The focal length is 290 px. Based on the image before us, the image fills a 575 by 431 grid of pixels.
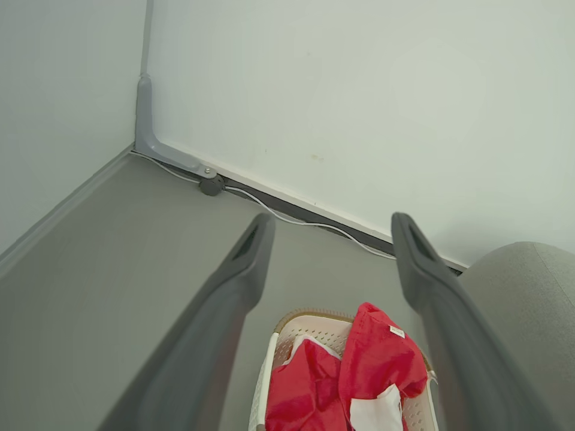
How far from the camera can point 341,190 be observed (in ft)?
2.367

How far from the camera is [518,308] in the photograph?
0.487 meters

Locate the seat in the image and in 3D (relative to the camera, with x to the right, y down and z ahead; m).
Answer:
(568, 324), at (0.450, 0.177, 0.409)

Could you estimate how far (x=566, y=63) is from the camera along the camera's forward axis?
44.9 cm

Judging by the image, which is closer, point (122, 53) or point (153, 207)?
point (122, 53)

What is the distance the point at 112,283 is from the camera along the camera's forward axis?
1.704ft

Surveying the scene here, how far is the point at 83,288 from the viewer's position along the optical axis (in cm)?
49.8

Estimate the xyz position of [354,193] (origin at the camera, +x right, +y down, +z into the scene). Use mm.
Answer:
(170, -56, 720)

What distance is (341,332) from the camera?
475 millimetres

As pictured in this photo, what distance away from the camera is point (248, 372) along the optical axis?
49.1 centimetres

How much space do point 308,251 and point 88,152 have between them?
0.477 metres

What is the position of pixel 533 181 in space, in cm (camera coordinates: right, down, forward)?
(57.7, -8.0, 60.9)

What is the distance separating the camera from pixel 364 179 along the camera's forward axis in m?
0.690

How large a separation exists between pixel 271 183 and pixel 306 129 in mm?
173

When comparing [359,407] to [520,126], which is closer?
[359,407]

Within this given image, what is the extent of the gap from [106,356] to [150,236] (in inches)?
8.95

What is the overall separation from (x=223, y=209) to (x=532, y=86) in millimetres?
701
